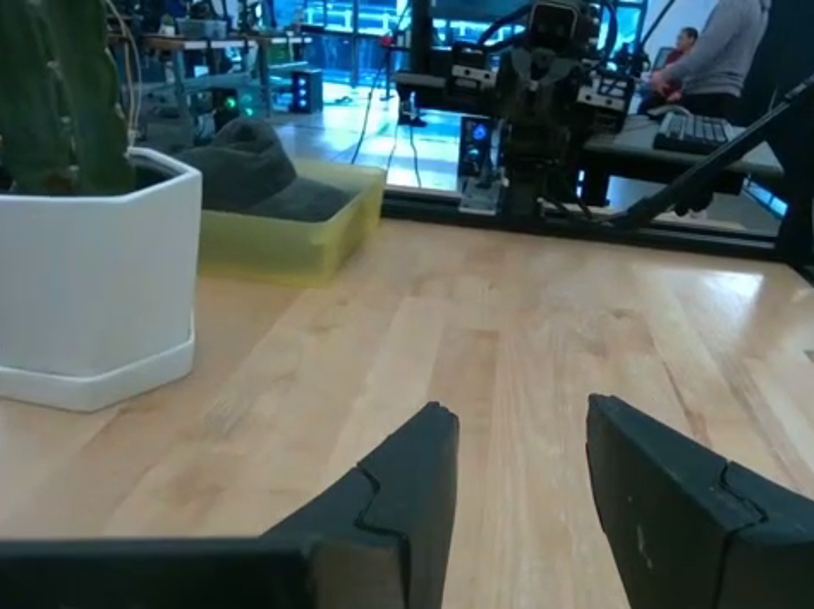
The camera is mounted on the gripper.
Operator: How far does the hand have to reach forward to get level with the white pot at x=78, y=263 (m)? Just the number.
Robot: 0.202
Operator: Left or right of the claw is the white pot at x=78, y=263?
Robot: left
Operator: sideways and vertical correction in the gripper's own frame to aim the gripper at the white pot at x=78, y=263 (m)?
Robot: left by 0.228 / down by 0.023
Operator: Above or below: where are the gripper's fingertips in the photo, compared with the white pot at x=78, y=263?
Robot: below
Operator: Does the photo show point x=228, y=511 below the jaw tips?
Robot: yes
